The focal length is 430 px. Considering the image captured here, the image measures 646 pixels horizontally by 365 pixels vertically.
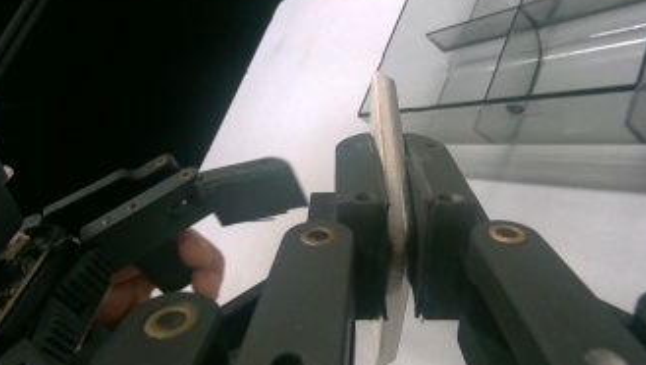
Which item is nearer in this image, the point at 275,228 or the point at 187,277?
the point at 187,277

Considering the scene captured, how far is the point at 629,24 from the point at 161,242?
7.92 inches

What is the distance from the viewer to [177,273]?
0.600ft

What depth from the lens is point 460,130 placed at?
17.7cm

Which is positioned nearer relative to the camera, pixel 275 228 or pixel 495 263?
pixel 495 263

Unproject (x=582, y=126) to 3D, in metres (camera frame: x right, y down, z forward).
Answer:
(0.086, -0.019, 0.134)

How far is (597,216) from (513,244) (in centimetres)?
9.6

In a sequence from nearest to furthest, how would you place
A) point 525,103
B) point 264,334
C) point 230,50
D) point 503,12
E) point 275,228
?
point 264,334 < point 525,103 < point 503,12 < point 275,228 < point 230,50

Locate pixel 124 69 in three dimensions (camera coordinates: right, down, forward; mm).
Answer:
(-522, -300, 1165)

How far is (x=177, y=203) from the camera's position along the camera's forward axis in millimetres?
167

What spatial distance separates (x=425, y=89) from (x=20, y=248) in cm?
19.5

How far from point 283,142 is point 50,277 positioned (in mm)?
261

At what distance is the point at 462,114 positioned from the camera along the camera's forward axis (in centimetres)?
16.0

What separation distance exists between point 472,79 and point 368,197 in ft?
0.548

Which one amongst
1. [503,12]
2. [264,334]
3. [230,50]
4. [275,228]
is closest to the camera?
[264,334]

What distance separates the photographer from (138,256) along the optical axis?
16.9 cm

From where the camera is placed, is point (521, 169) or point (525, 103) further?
point (521, 169)

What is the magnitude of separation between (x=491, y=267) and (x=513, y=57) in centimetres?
14.8

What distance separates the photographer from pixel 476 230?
73mm

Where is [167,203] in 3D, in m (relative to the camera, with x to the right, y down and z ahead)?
(-0.058, 0.008, 0.165)

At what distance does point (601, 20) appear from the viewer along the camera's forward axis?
16.5cm

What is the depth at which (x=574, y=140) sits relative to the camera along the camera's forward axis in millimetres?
149

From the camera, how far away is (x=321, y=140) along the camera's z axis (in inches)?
13.28
